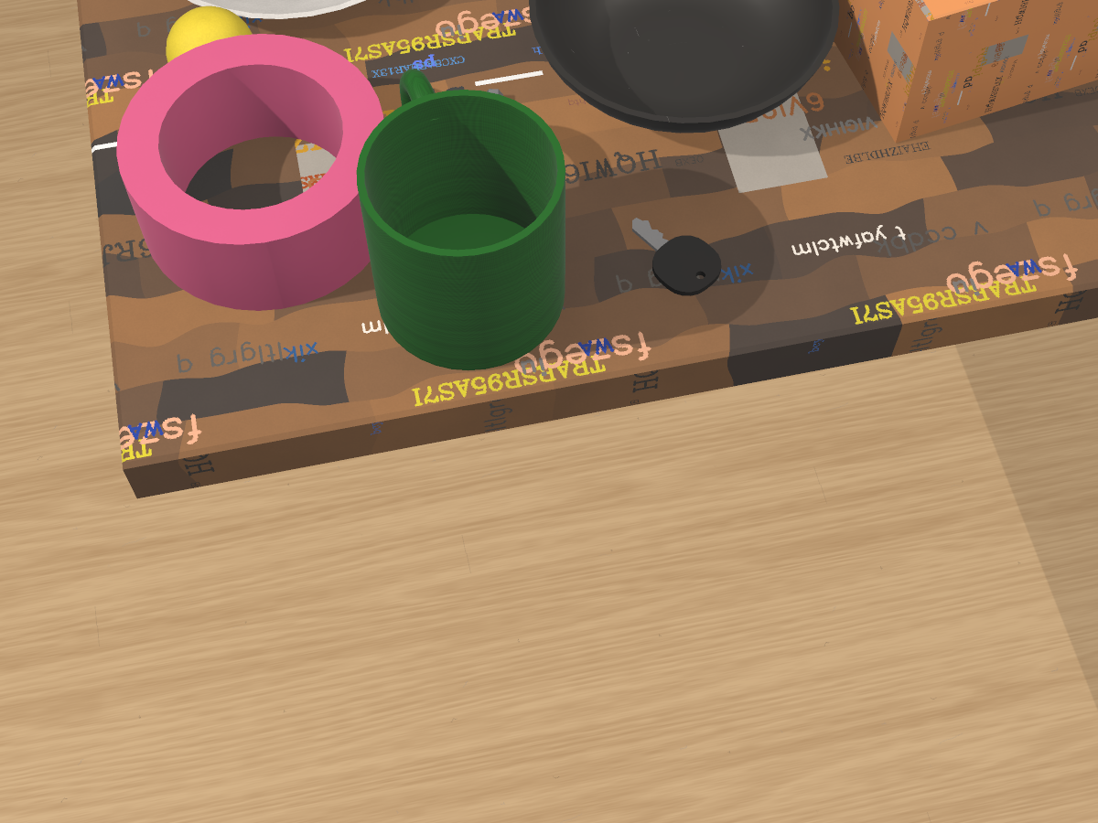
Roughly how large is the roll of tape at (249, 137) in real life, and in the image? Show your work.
True size ≈ 12.0 cm
Endpoints: (233, 309), (259, 34)
Apparent size = √((259 - 233)² + (309 - 34)²) = 276 px
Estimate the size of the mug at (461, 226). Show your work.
True size ≈ 11.3 cm
Endpoints: (461, 90), (461, 369)
Apparent size = 369 - 90 = 279 px
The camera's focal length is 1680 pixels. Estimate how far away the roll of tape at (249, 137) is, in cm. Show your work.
Depth = focal length × true size / apparent size = 1680 × 12.0 / 276 = 73.0 cm
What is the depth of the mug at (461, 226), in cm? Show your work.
Depth = focal length × true size / apparent size = 1680 × 11.3 / 279 = 68.0 cm
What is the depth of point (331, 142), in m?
0.739
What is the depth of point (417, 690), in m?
1.578
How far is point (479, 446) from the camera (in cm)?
170.7
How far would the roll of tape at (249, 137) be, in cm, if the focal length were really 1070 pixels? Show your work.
Depth = focal length × true size / apparent size = 1070 × 12.0 / 276 = 46.5 cm
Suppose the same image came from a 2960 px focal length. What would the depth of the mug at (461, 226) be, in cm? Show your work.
Depth = focal length × true size / apparent size = 2960 × 11.3 / 279 = 119.9 cm
